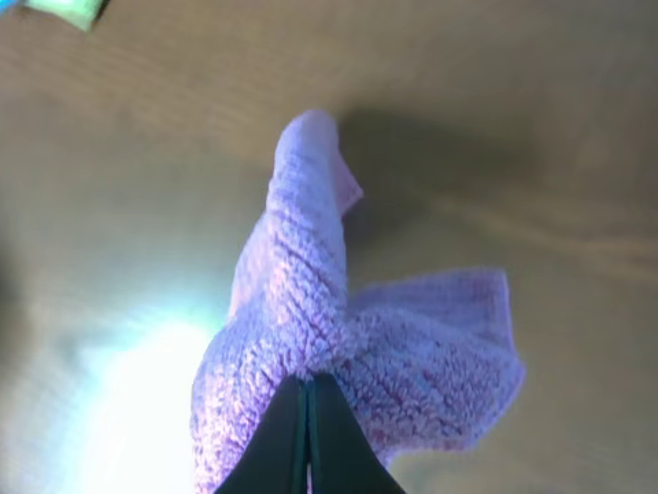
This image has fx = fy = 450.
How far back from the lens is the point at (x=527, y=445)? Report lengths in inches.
14.3 inches

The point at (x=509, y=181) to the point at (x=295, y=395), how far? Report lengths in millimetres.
343 millimetres

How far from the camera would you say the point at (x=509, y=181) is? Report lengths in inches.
14.8 inches

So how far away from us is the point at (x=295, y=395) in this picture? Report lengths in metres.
0.081 metres

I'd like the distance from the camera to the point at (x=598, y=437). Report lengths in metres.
0.358 metres

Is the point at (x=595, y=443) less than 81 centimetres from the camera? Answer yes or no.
yes

